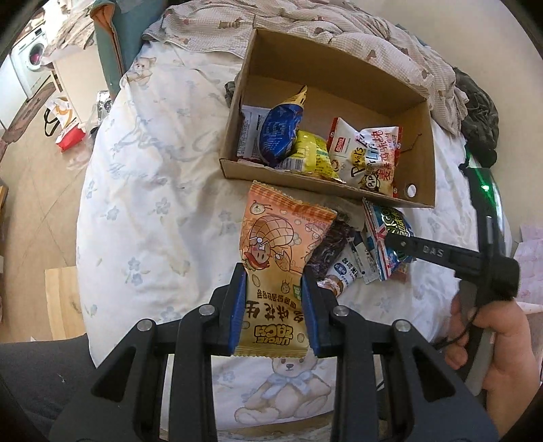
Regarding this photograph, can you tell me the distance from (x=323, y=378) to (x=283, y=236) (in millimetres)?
201

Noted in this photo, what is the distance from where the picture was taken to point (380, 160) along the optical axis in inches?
9.09

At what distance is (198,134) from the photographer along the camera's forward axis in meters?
0.283

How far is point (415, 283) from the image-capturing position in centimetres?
26.7

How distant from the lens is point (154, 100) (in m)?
0.289

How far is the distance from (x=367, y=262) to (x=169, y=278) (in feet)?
0.807

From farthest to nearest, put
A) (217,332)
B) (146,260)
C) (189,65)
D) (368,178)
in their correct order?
1. (189,65)
2. (368,178)
3. (146,260)
4. (217,332)

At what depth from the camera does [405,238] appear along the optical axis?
191 mm

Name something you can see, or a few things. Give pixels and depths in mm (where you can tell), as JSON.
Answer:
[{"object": "orange peanut snack packet", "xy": [276, 251], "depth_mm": 115}, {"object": "cardboard box", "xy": [420, 159], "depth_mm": 257}, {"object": "crumpled blanket", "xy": [356, 31]}]

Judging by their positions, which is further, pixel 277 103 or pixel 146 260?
pixel 277 103

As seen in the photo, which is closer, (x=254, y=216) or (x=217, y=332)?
(x=217, y=332)

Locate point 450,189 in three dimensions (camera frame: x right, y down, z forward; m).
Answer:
(0.436, -0.069, 0.372)

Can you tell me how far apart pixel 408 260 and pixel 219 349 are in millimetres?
268

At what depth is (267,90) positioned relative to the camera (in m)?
0.281

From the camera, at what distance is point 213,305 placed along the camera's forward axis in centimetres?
8.2

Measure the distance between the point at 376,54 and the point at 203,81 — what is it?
42.7cm

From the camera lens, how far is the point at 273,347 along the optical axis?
0.323ft

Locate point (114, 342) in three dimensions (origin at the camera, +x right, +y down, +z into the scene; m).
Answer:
(-0.175, 0.138, 0.150)
